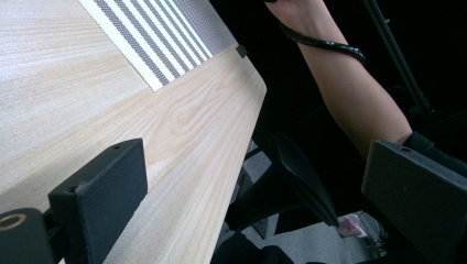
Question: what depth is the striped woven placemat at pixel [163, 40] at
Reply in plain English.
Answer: Looking through the camera, the striped woven placemat at pixel [163, 40] is about 22.4 centimetres away.

